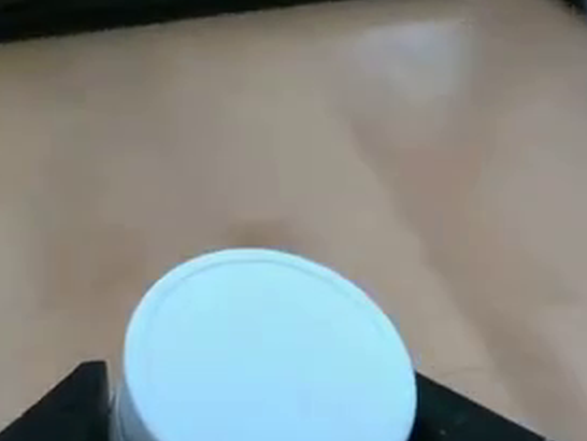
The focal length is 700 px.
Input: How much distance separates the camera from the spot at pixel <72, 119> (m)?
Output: That's 0.37 m.
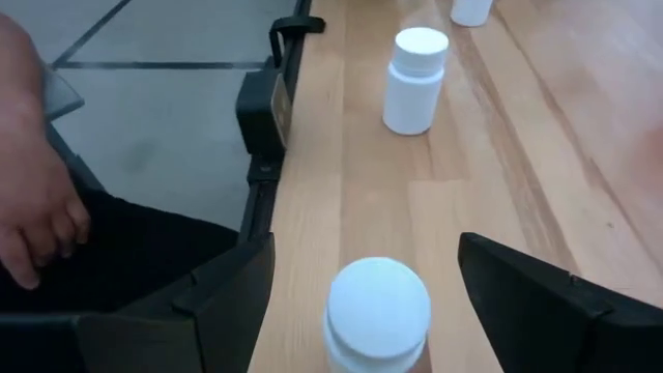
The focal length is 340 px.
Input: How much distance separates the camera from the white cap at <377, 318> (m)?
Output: That's 0.12 m.
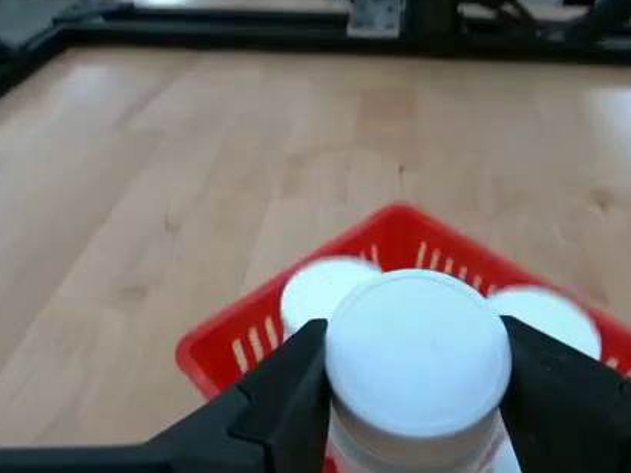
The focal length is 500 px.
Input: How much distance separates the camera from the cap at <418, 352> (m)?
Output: That's 0.09 m.
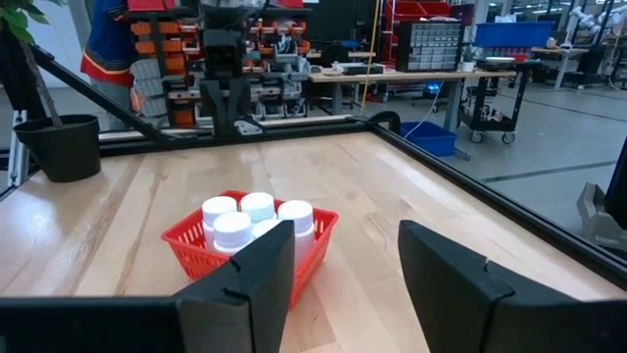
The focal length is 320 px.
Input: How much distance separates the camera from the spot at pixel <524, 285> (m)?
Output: That's 0.06 m.
